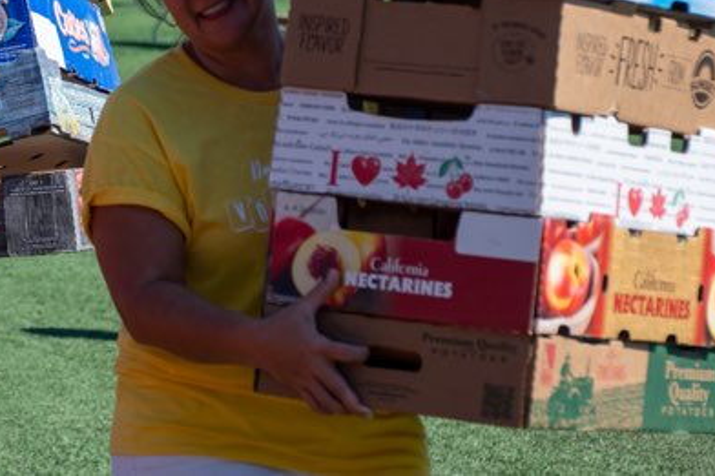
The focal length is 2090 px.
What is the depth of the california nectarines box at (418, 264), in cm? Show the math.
Endpoints: (269, 246), (537, 274)
True size ≈ 37.4 cm
Apparent size = √((537 - 269)² + (274 - 246)²) = 269 px
Depth = focal length × true size / apparent size = 2090 × 37.4 / 269 = 290.6 cm
